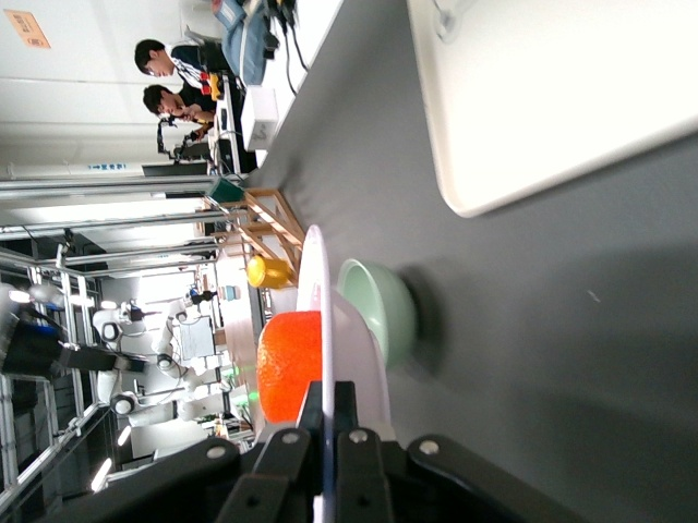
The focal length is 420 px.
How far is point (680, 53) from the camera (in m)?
0.201
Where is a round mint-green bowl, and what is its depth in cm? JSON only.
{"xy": [374, 282], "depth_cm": 43.7}
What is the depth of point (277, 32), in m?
0.935
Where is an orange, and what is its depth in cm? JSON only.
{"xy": [289, 351], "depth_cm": 21.2}
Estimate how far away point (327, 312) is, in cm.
16.4
